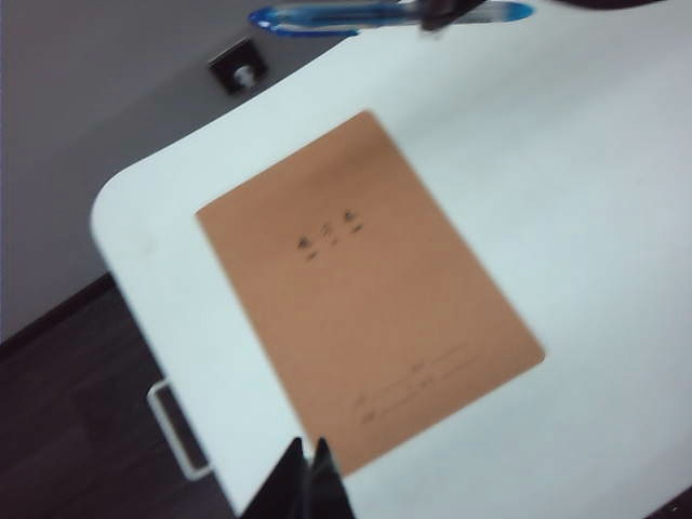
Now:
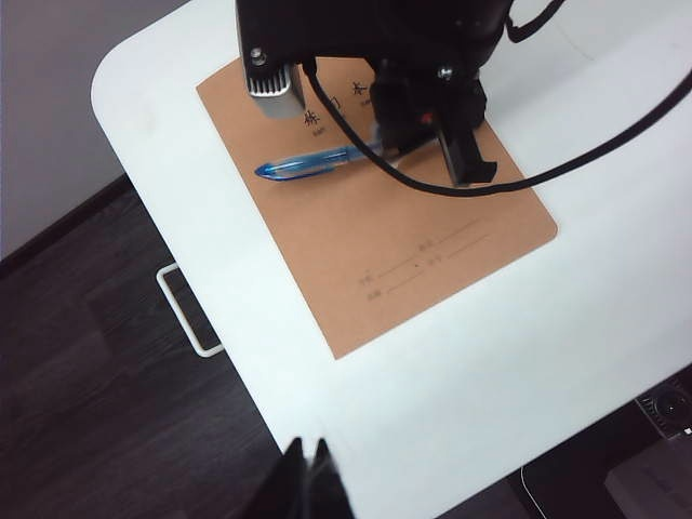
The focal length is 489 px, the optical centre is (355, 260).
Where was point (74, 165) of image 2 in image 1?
[66, 260]
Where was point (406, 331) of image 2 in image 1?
[402, 455]
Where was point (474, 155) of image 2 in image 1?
moved
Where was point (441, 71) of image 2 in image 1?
moved
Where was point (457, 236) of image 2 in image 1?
[448, 357]
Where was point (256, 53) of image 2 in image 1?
moved
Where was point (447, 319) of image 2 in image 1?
[442, 443]
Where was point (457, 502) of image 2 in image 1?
out of view
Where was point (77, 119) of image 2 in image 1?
[73, 217]
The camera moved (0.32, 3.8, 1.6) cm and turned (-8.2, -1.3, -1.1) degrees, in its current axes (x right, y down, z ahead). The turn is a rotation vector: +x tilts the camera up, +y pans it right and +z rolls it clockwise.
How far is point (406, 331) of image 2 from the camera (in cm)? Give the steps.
Same point in image 1: (402, 455)
Lens distortion: small
With the camera's turn undone = (402, 455) rotated by (8.2, 1.3, 1.1) degrees = (408, 379)
Parallax in y = 379 - 331 = 48 px
Pixels from centre = 379 - 260 = 119 px
Depth = (focal length × move down - pixels from centre × move ahead) / parallax = (489 × 3.8 - 119 × 1.6) / 48 = (1858.2 - 190.4) / 48 = 1667.8 / 48 = 34.7 cm
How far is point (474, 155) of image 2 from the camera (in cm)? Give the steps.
Same point in image 1: it moved, so can't triangulate
Depth by eye ≈ 22.8 cm
